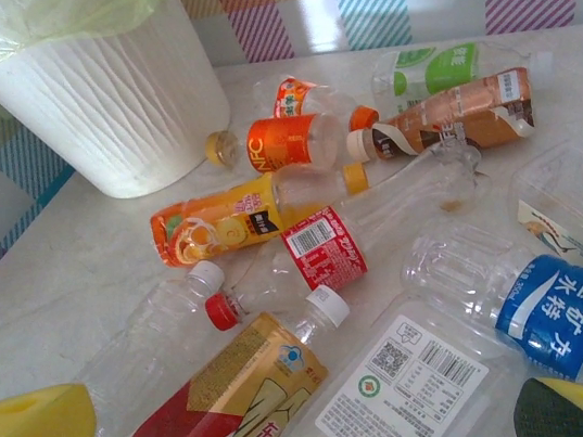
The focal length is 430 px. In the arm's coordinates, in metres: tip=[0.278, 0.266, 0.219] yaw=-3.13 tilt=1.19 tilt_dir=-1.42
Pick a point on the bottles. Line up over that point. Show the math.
Bottles: pixel (314, 198)
Going straight down, the gripper lands: below the image
Gap right in the image ≈ -0.043 m
Gap up in the image ≈ 0.238 m
Image right, in the arm's axes = (cos(yaw), sin(yaw)) = (cos(-3.13), sin(-3.13)) = (-1.000, -0.012)
Image up, in the arm's axes = (-sin(yaw), cos(yaw)) = (0.012, -1.000)
Move = gap right × image right + gap up × image up = -0.043 × (-1.000, -0.012) + 0.238 × (0.012, -1.000) = (0.046, -0.237) m
New position = tip + move = (0.278, 0.266) + (0.046, -0.237) = (0.324, 0.029) m
Distance to move = √(0.046² + (-0.237)²) = 0.241 m
Lined up before moving (within 0.02 m)? 0.241 ≥ 0.02, so no
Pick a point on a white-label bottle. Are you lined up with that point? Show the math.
White-label bottle: pixel (401, 399)
Going straight down, the gripper lands: below the image
Gap right in the image ≈ 0.003 m
Gap up in the image ≈ 0.055 m
Image right, in the arm's axes = (cos(yaw), sin(yaw)) = (cos(-3.13), sin(-3.13)) = (-1.000, -0.012)
Image up, in the arm's axes = (-sin(yaw), cos(yaw)) = (0.012, -1.000)
Move = gap right × image right + gap up × image up = 0.003 × (-1.000, -0.012) + 0.055 × (0.012, -1.000) = (-0.002, -0.055) m
New position = tip + move = (0.278, 0.266) + (-0.002, -0.055) = (0.276, 0.211) m
Distance to move = √((-0.002)² + (-0.055)²) = 0.055 m
Lined up (within 0.02 m)? 0.055 ≥ 0.02, so no
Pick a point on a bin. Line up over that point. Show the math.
Bin: pixel (97, 101)
Going straight down, the gripper lands: below the image
Gap right in the image ≈ -0.240 m
Gap up in the image ≈ 0.358 m
Image right, in the arm's axes = (cos(yaw), sin(yaw)) = (cos(-3.13), sin(-3.13)) = (-1.000, -0.012)
Image up, in the arm's axes = (-sin(yaw), cos(yaw)) = (0.012, -1.000)
Move = gap right × image right + gap up × image up = -0.240 × (-1.000, -0.012) + 0.358 × (0.012, -1.000) = (0.244, -0.355) m
New position = tip + move = (0.278, 0.266) + (0.244, -0.355) = (0.522, -0.089) m
Distance to move = √(0.244² + (-0.355)²) = 0.431 m
Lined up before moving (within 0.02 m)? 0.431 ≥ 0.02, so no
